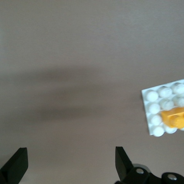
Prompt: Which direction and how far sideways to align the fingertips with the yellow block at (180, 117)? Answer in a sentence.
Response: The side-to-side move that centers the gripper on the yellow block at (180, 117) is 22.0 cm to the right.

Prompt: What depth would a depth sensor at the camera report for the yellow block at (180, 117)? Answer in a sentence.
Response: Along the camera's viewing axis, the yellow block at (180, 117) is 31.3 cm out.

